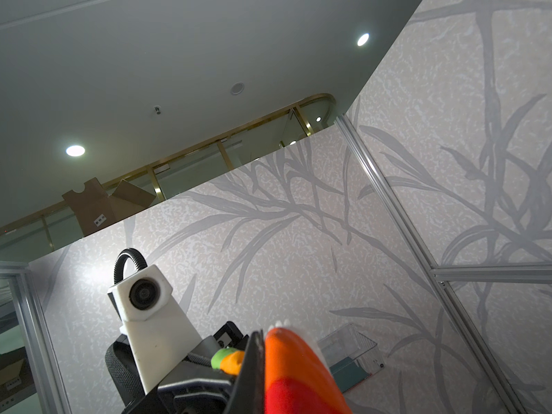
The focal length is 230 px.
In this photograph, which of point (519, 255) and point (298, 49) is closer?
point (519, 255)

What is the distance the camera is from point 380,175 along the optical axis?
0.779 metres

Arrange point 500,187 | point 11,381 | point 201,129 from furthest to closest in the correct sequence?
point 201,129
point 11,381
point 500,187

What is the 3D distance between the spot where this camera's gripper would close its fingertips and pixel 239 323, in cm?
60.2

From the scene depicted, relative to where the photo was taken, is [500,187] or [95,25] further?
[95,25]

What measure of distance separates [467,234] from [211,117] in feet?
7.123

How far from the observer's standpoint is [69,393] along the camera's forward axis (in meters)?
0.532

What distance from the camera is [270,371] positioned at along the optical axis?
7.1cm

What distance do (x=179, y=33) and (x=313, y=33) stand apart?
1154 mm

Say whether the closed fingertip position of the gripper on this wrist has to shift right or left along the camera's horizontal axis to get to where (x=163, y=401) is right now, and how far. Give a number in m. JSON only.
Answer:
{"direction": "left", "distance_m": 0.066}

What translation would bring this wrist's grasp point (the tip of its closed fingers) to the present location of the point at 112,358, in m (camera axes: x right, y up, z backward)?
(-0.151, -0.085, -0.120)

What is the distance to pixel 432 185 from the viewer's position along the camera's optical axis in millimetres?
643

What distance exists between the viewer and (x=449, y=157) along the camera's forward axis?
0.574 m

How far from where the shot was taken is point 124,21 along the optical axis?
1234 mm

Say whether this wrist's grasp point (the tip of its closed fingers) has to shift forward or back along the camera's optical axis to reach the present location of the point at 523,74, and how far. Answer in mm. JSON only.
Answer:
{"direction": "forward", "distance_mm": 321}

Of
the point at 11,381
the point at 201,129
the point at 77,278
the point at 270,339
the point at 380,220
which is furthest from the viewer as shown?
the point at 201,129

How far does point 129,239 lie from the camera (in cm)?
63.7

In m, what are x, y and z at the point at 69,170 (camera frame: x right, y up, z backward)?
(-1.765, 0.295, -1.895)

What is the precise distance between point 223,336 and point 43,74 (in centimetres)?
181.3

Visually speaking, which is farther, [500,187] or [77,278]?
[77,278]

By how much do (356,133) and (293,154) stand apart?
0.223 m

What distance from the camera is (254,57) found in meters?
1.918

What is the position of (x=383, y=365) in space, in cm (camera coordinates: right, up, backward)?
(29.9, -41.8, -66.9)

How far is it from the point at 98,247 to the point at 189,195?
27.7 cm

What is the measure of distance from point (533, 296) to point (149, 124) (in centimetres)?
230.8

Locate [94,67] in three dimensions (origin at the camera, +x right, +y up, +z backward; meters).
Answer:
(-1.094, 0.787, -1.343)

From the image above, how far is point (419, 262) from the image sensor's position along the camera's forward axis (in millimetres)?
754
